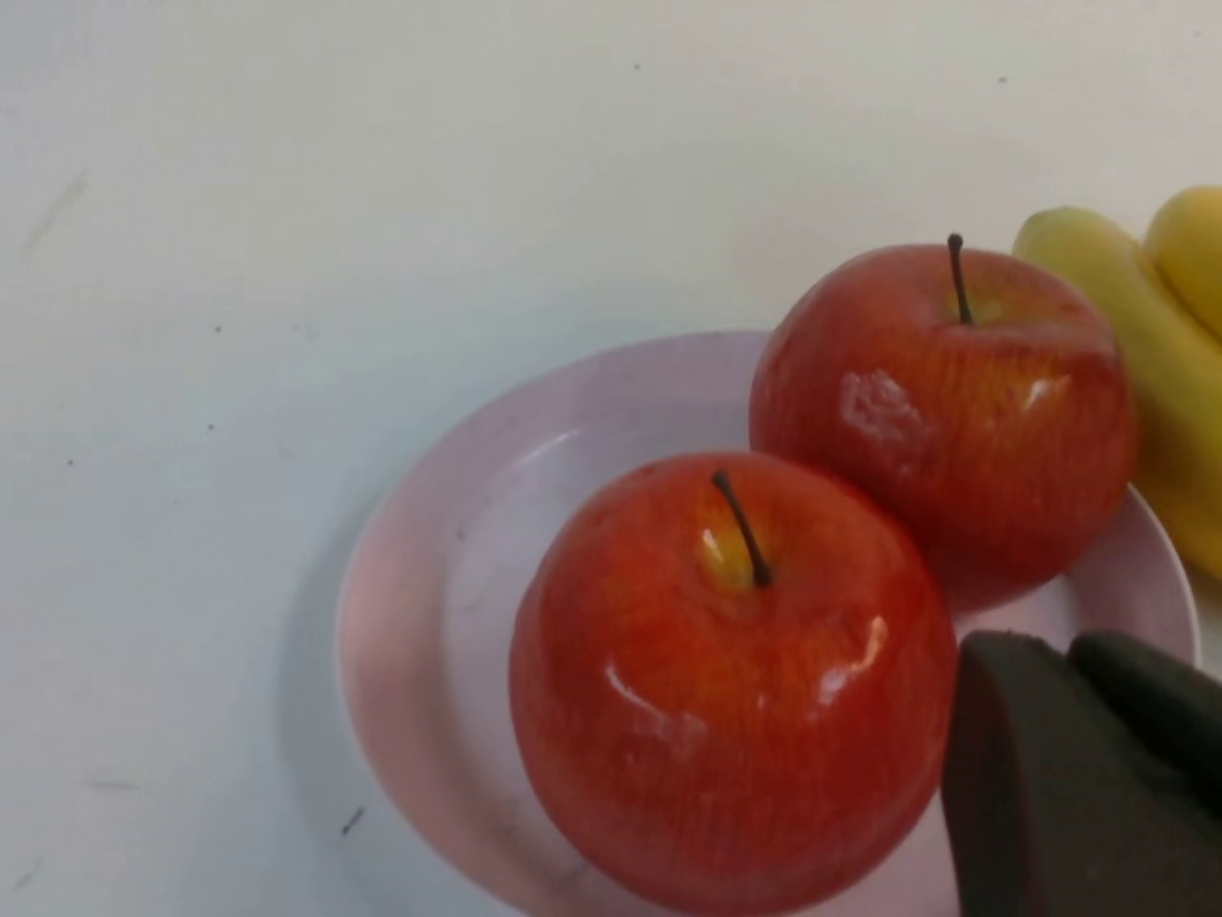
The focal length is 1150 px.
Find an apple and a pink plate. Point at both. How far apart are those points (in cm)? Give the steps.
Apple: at (957, 383), depth ≈ 22.2 cm
Pink plate: at (451, 545), depth ≈ 30.5 cm
Gap across the image ≈ 11.4 cm
Depth gap = 30.5 - 22.2 = 8.3 cm
Straight-line distance = √(gap across the image² + depth gap²) = √(11.4² + 8.3²) = 14.1 cm
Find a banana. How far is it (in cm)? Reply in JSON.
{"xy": [1173, 358], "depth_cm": 28.2}
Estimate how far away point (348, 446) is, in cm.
34.9
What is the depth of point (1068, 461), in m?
0.223
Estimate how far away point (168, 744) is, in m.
0.275
